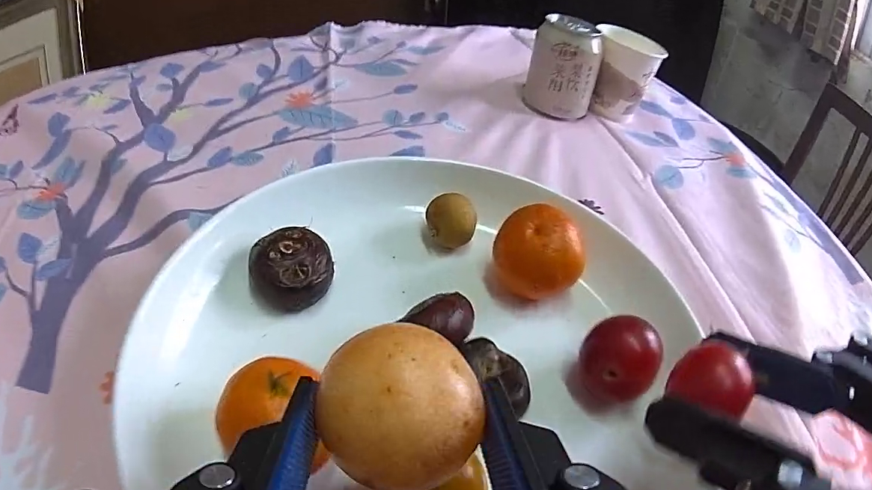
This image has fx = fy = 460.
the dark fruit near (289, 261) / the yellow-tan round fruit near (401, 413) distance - 12cm
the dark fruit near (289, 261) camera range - 20cm
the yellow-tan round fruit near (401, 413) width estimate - 4cm
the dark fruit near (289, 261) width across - 4cm
